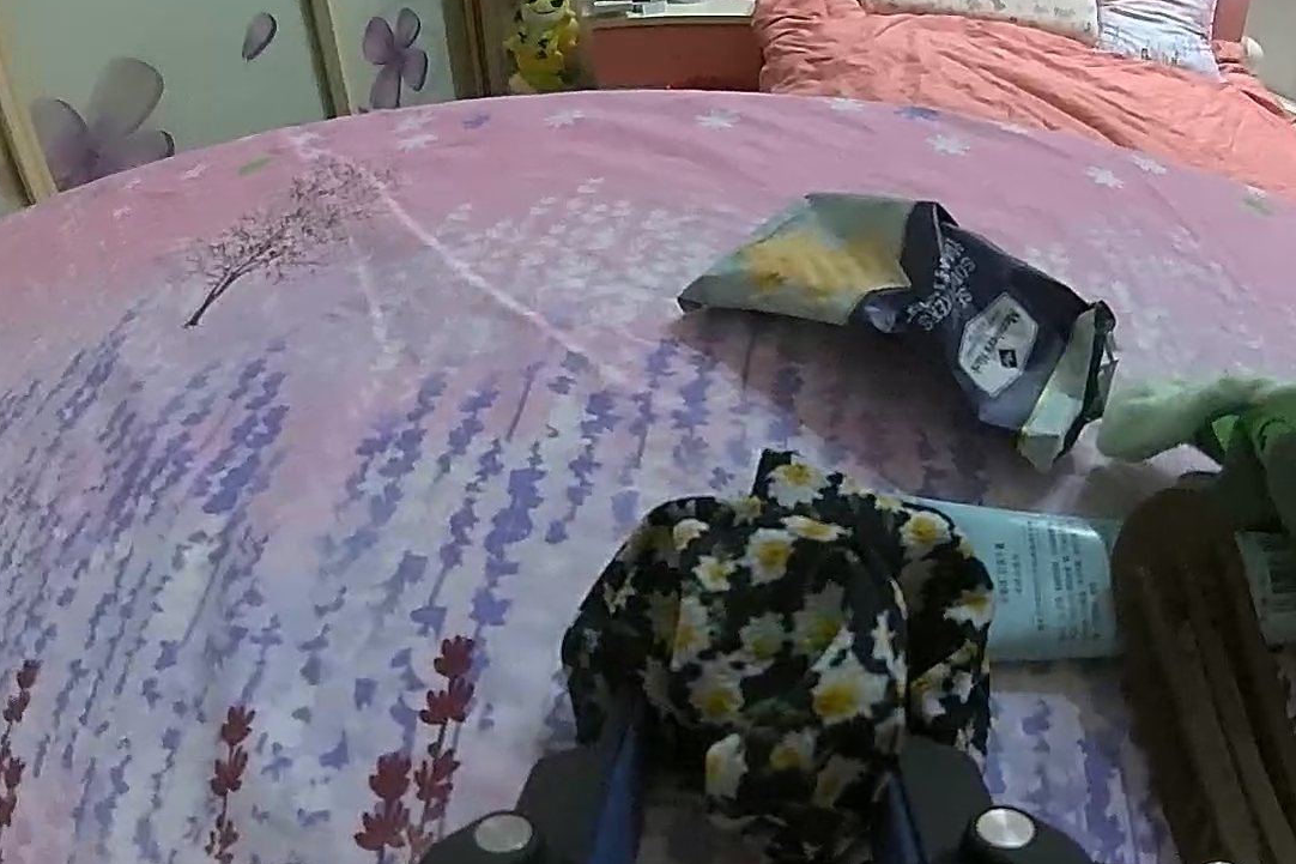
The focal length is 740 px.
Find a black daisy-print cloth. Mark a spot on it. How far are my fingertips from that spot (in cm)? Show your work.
Where the fingertips would meet: pixel (752, 711), depth ≈ 13.1 cm
Black daisy-print cloth: pixel (783, 626), depth ≈ 9.4 cm
Ahead = object depth − fingertip depth = 9.4 − 13.1 = -3.7 cm
Right of the fingertips ≈ 0.4 cm
Down from the fingertips ≈ -2.1 cm
Straight-line distance = √(ahead² + right² + down²) = √((-3.7)² + 0.4² + (-2.1)²) = 4.3 cm
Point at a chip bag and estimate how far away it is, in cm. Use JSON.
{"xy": [951, 302], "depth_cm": 16.9}
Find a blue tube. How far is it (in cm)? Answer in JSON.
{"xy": [1047, 578], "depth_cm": 14.0}
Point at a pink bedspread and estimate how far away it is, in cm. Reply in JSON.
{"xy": [280, 458], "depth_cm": 16.6}
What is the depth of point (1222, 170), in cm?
105.4
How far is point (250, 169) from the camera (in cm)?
30.0
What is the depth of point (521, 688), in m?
0.132
